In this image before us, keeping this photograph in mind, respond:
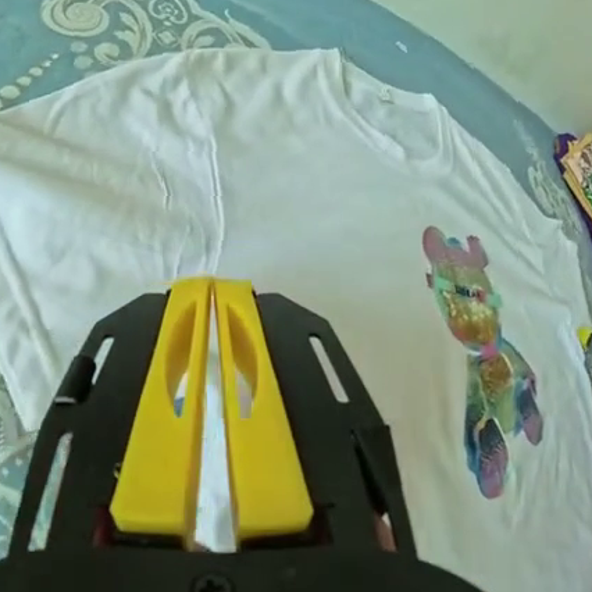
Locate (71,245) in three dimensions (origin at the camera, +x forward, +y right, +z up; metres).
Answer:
(0.250, -0.160, 0.038)

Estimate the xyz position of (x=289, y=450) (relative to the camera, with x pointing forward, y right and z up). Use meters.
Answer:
(0.074, 0.000, -0.030)

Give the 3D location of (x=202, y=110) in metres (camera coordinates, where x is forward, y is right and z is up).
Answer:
(0.353, -0.086, 0.184)

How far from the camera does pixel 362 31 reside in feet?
2.093

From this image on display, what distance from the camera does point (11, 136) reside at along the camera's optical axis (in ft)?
0.805

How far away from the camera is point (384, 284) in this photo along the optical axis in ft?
1.329

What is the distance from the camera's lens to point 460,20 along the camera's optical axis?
83.5 centimetres

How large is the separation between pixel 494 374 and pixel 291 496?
1.547 ft

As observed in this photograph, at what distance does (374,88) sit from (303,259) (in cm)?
35.7

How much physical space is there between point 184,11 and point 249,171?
27.2cm

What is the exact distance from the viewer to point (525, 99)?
111.8 centimetres

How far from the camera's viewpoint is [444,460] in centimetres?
37.1

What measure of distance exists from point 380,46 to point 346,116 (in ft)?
0.995

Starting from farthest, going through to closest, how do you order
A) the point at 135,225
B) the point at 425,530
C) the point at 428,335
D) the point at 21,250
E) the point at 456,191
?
the point at 456,191 → the point at 428,335 → the point at 425,530 → the point at 135,225 → the point at 21,250

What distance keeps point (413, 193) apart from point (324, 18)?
0.360 metres

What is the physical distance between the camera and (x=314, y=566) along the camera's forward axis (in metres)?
0.052

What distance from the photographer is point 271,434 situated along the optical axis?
0.250ft

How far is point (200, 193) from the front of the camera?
323mm

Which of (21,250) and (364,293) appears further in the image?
(364,293)

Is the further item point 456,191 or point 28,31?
point 456,191

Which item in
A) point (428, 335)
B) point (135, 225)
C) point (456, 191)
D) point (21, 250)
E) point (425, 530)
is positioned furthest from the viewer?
point (456, 191)

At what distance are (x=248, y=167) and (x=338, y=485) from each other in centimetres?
33.5

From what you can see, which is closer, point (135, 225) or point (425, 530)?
point (135, 225)
